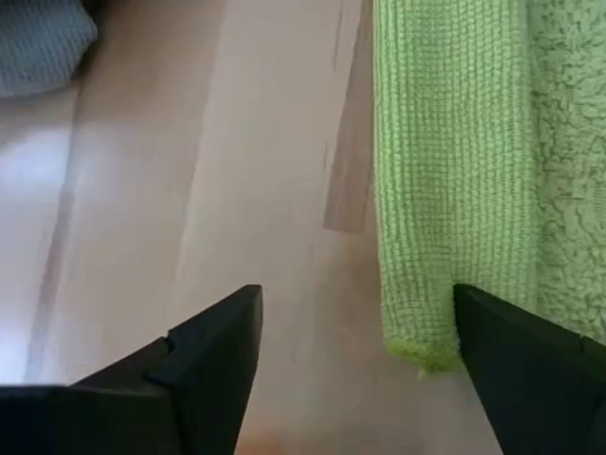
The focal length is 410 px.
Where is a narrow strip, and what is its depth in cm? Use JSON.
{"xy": [456, 177], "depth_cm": 10.4}
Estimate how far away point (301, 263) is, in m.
0.12
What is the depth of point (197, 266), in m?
0.12
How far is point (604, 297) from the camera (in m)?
0.10
